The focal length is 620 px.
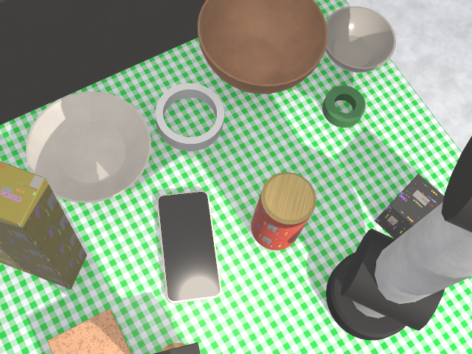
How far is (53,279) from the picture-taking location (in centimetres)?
76.1

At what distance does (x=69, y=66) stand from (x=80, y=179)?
60.4cm

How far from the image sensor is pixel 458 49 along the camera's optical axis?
2005 mm

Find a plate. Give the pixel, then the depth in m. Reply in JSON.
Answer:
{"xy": [89, 146], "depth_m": 0.861}

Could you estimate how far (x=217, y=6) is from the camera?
2.981ft

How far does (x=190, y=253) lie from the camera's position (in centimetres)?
81.1

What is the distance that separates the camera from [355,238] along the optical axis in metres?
0.85

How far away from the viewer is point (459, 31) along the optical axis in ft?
6.67

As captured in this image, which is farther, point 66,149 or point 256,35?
point 256,35

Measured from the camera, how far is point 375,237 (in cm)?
69.8

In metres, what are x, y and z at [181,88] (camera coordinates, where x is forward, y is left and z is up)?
(0.884, 0.077, 0.126)

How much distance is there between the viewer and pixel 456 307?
2.698ft

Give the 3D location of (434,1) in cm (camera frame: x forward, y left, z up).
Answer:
(207.0, -66.2, 58.6)

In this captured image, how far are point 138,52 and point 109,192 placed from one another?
0.72 metres

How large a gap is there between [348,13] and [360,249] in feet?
1.31

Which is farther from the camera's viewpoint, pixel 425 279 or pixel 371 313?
pixel 371 313

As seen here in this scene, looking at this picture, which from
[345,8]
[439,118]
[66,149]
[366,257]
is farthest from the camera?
[439,118]

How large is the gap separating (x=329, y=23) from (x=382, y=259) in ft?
1.40
